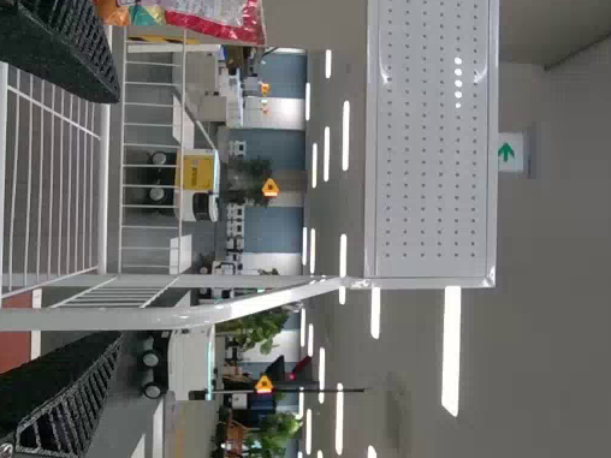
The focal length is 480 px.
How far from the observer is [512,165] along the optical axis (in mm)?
2688

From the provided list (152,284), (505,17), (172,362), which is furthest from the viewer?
(172,362)

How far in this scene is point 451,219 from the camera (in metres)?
0.663

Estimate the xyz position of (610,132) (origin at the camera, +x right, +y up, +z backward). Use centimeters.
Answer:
(136.5, 43.3, -209.1)

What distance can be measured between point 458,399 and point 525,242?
1517 mm

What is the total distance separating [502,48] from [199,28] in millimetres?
2166

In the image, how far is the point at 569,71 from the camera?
7.737ft

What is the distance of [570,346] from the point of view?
2.379 metres

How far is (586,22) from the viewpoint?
1.985m

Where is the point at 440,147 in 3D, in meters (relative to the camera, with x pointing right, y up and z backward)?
(0.188, 0.114, -0.657)

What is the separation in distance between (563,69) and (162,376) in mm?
4276

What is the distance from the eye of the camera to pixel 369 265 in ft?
2.121

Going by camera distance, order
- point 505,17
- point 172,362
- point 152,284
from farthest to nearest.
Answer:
point 172,362, point 505,17, point 152,284

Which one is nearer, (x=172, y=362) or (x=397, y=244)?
(x=397, y=244)

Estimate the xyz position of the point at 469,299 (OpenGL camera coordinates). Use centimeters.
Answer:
(119.0, -51.5, -344.8)

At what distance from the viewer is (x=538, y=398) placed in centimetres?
265.4

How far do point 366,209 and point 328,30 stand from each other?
1730mm

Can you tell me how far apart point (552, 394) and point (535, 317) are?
408mm

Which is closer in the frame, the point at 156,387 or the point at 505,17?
the point at 505,17

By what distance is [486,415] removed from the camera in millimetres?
3228

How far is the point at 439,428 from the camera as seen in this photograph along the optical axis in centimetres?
399.2

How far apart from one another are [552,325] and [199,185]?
341.3 cm

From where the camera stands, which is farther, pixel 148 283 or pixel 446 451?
pixel 446 451
